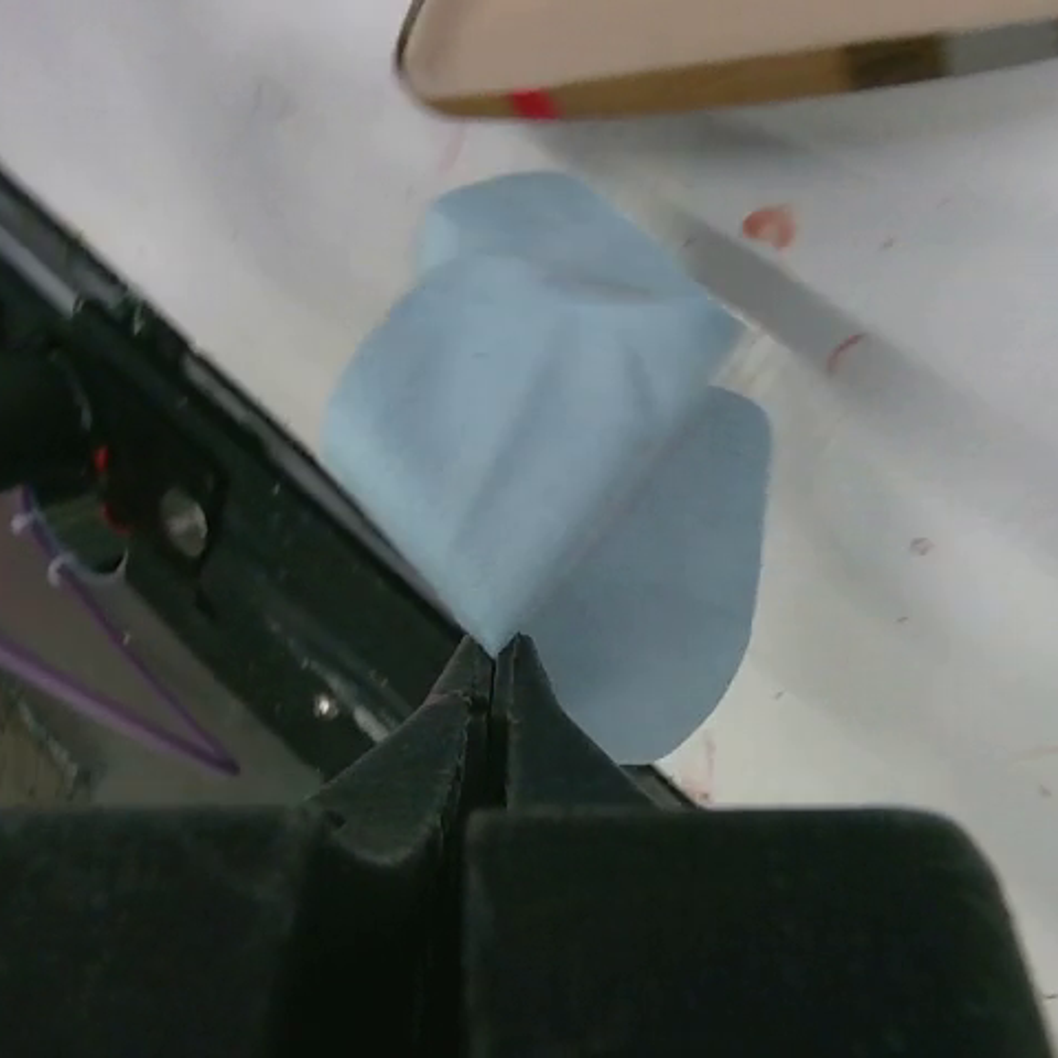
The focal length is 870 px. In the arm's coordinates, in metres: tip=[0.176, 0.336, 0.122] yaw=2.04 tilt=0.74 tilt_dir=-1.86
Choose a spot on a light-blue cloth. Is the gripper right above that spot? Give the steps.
Light-blue cloth: pixel (510, 430)
Where the gripper would land: (736, 477)
Offset right in the picture ~ -0.003 m
Offset up in the picture ~ 0.035 m
Picture right, in the arm's axes = (cos(yaw), sin(yaw)) = (cos(2.04), sin(2.04)) = (-0.452, 0.892)
Picture up, in the arm's axes = (-sin(yaw), cos(yaw)) = (-0.892, -0.452)
Move = offset right * picture right + offset up * picture up = -0.003 * (-0.452, 0.892) + 0.035 * (-0.892, -0.452) = (-0.030, -0.018) m
Target = tip + move = (0.176, 0.336) + (-0.030, -0.018) = (0.146, 0.318) m
Distance to move = sqrt((-0.030)**2 + (-0.018)**2) = 0.035 m
Lined up (within 0.02 m)? 0.035 >= 0.02, so no
